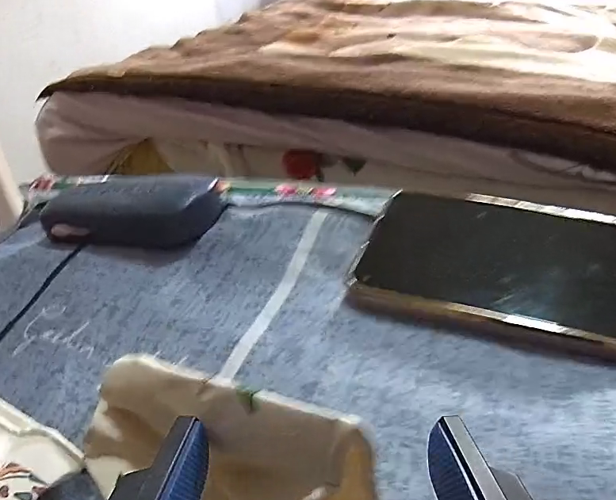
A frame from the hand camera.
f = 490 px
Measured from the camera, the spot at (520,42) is 72.7 cm away.
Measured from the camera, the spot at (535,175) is 46.1 cm away.
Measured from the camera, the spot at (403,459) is 14.1 cm away.
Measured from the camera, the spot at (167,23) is 164.1 cm away.
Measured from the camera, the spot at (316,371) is 17.9 cm away.
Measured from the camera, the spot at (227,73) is 61.2 cm away.
